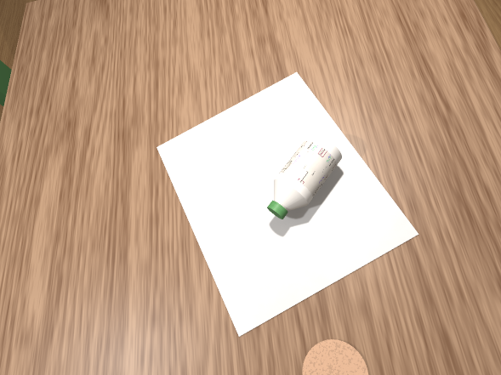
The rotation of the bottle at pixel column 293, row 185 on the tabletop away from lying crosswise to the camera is 52°.
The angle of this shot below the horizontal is 65°.
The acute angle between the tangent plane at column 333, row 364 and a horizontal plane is 0°.
